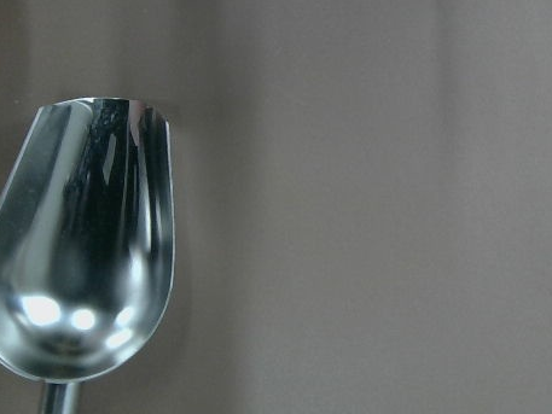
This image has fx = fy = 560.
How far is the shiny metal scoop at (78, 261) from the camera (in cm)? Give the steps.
True span ≈ 14.7 cm
Endpoints: (33, 380), (139, 105)
Apparent span = √((139 − 33)² + (380 − 105)²) = 295 px
Depth = focal length × true span / apparent span = 560 × 14.7 / 295 = 27.9 cm
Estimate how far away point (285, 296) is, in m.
0.322
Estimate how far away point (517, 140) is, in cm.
33.0
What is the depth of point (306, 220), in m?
0.324
